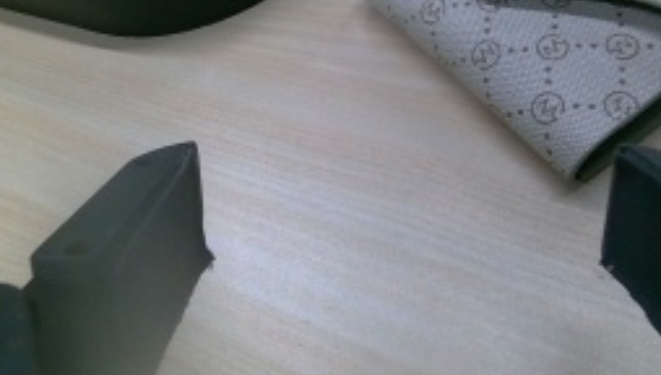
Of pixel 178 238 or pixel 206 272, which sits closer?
pixel 178 238

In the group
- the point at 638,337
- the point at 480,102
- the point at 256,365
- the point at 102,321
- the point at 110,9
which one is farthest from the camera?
the point at 110,9

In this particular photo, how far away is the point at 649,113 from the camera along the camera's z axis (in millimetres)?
152

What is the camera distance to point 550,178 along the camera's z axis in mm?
155

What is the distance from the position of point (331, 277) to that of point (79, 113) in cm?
12.2

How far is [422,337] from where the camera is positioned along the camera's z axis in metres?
0.144

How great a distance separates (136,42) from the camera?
22.7 centimetres

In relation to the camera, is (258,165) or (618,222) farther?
(258,165)

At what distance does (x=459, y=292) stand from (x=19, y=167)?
161 millimetres

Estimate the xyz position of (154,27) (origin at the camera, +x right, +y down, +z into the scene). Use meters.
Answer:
(-0.069, -0.063, 0.221)

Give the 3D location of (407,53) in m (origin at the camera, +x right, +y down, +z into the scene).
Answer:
(0.026, -0.046, 0.189)

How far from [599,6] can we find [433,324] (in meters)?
0.097

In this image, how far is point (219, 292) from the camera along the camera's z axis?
6.47 inches

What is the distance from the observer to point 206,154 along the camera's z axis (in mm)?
190

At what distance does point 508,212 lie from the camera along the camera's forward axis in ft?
0.505

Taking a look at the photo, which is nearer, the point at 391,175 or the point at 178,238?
the point at 178,238

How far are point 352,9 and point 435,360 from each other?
0.128 meters

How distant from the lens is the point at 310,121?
186 millimetres

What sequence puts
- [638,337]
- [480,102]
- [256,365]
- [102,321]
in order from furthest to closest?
1. [480,102]
2. [256,365]
3. [638,337]
4. [102,321]

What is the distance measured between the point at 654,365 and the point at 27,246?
7.24 inches

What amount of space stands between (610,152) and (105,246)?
133 mm

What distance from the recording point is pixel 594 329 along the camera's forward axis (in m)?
0.135

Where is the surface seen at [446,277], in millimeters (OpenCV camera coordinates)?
(31, 23, 150)
